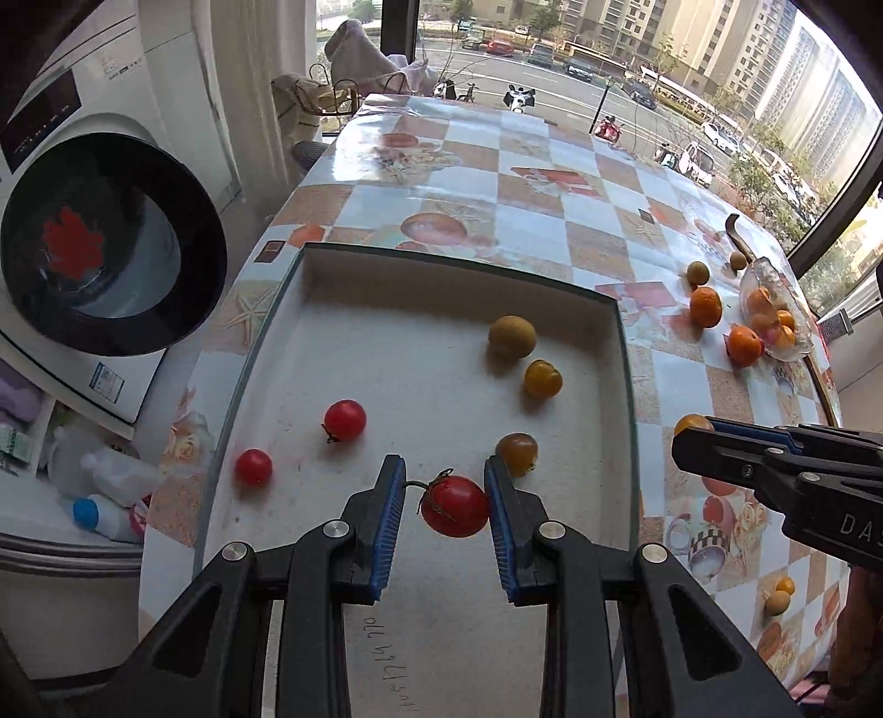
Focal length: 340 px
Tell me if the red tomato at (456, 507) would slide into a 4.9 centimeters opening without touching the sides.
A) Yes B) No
A) Yes

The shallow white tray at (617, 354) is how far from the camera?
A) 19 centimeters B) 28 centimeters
A) 19 centimeters

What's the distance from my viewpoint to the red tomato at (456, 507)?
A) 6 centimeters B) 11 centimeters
B) 11 centimeters

